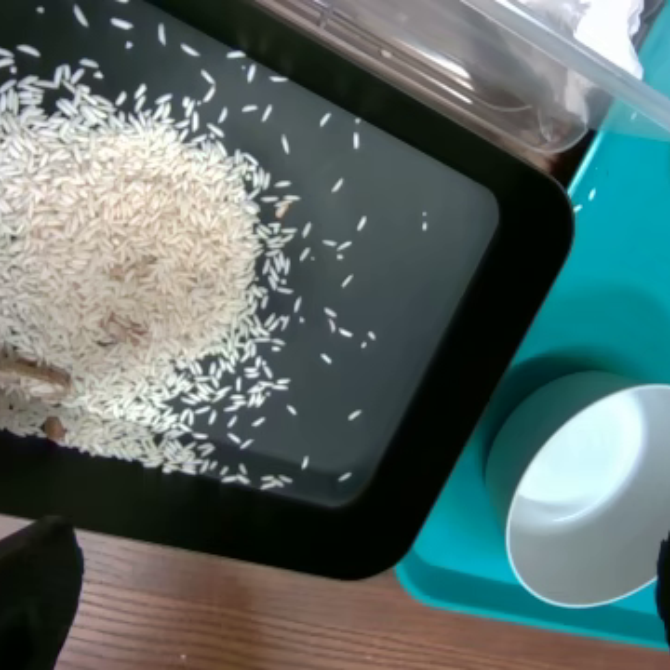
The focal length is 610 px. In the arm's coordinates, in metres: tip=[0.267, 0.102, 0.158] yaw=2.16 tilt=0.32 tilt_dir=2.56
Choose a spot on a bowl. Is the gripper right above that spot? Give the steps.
Bowl: at (607, 449)
Where the gripper would land: (250, 290)
Gap right in the image ≈ 0.185 m
Gap up in the image ≈ -0.100 m
Image right, in the arm's axes = (cos(yaw), sin(yaw)) = (cos(2.16), sin(2.16)) = (-0.556, 0.831)
Image up, in the arm's axes = (-sin(yaw), cos(yaw)) = (-0.831, -0.556)
Move = gap right · image right + gap up · image up = 0.185 · (-0.556, 0.831) + (-0.100) · (-0.831, -0.556) = (-0.020, 0.209) m
Goal = tip + move = (0.267, 0.102) + (-0.020, 0.209) = (0.247, 0.311) m
Length of the move = √((-0.020)² + 0.209²) = 0.210 m
Lined up (within 0.02 m)? 0.210 ≥ 0.02, so no
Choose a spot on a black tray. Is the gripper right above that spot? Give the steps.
Black tray: at (455, 259)
Where the gripper would land: (250, 290)
Gap right in the image ≈ 0.091 m
Gap up in the image ≈ 0.008 m
Image right, in the arm's axes = (cos(yaw), sin(yaw)) = (cos(2.16), sin(2.16)) = (-0.556, 0.831)
Image up, in the arm's axes = (-sin(yaw), cos(yaw)) = (-0.831, -0.556)
Move = gap right · image right + gap up · image up = 0.091 · (-0.556, 0.831) + 0.008 · (-0.831, -0.556) = (-0.057, 0.071) m
Goal = tip + move = (0.267, 0.102) + (-0.057, 0.071) = (0.210, 0.173) m
Length of the move = √((-0.057)² + 0.071²) = 0.091 m
Lined up (within 0.02 m)? 0.091 ≥ 0.02, so no
